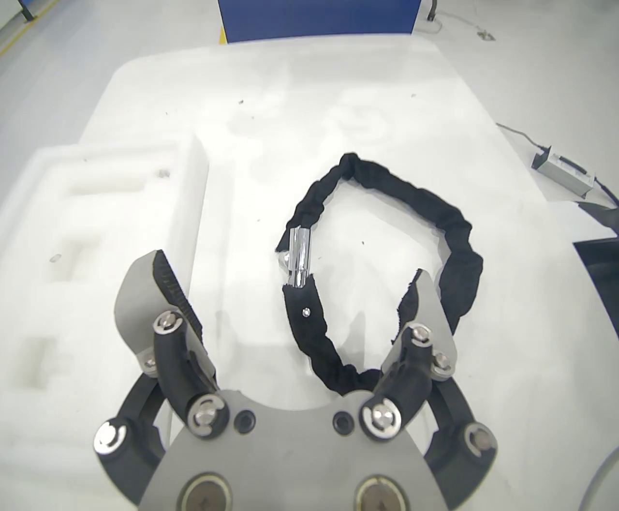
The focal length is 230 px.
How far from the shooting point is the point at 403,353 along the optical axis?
80 mm

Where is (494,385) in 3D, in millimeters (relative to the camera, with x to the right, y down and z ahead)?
(157, 99, 172)

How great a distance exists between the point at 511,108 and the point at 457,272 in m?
1.825

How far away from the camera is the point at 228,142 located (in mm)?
300

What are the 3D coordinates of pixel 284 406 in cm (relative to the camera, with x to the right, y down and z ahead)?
(-0.9, 11.1, 17.2)

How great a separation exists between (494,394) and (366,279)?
0.133 meters

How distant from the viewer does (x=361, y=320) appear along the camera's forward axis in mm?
198

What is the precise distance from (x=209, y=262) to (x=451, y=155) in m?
0.314

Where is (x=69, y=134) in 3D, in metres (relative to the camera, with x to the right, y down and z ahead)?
(-1.302, -0.720, 1.224)

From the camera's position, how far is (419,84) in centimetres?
34.4

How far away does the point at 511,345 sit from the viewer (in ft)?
0.603

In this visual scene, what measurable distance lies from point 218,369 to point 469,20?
309.0cm

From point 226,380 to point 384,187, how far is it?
0.238 metres

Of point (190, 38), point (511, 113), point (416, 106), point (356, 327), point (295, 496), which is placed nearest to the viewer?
point (295, 496)

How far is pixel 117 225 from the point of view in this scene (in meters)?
0.213

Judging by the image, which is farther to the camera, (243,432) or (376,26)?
(376,26)

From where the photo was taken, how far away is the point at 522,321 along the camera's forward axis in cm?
19.2

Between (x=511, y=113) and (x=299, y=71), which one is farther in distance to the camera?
(x=511, y=113)

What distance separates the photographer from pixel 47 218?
21.9 centimetres

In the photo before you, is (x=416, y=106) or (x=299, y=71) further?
(x=299, y=71)

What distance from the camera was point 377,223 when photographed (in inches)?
9.43

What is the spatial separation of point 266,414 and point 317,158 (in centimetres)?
27.9

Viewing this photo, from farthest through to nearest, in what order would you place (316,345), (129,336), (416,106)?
(416,106), (316,345), (129,336)
